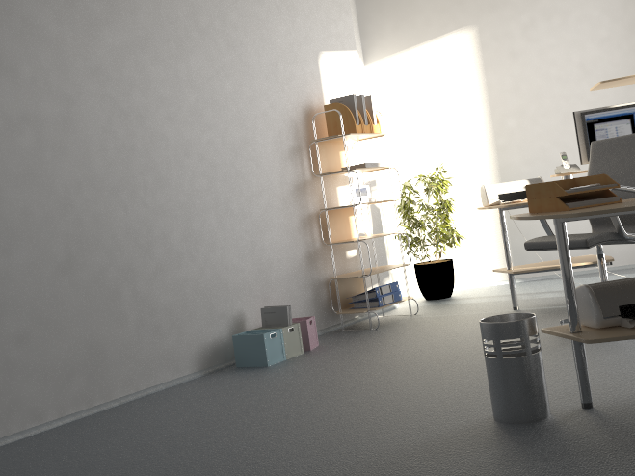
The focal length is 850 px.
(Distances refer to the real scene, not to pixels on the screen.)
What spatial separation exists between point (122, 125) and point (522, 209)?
13.5ft

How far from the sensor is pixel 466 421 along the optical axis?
327 cm

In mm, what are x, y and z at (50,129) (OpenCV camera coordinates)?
(-1383, -561, 4369)

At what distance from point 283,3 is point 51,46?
2230 millimetres

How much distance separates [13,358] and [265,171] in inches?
90.2

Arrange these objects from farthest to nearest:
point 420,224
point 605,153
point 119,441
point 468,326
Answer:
point 420,224
point 468,326
point 605,153
point 119,441

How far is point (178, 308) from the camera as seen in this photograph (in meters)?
5.01

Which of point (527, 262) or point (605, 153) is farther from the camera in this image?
point (527, 262)

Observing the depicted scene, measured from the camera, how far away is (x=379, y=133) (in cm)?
629

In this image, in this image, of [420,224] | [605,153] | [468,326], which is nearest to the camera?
[605,153]

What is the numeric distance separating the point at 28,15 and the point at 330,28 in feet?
9.48

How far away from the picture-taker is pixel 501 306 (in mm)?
6243

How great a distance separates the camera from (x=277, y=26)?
6.09 meters

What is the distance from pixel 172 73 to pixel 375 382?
7.43 ft

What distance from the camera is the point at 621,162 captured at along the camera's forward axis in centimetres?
481

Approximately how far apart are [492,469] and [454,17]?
18.7ft

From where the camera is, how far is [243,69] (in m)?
5.73

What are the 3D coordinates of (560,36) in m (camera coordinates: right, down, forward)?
(2.15, -1.79, 7.52)

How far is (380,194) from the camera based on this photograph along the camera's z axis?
735 centimetres

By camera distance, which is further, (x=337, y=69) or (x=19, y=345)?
(x=337, y=69)

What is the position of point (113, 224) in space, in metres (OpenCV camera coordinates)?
(-1.12, -0.07, 4.66)

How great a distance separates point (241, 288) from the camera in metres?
5.49

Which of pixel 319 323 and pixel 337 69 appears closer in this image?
pixel 319 323
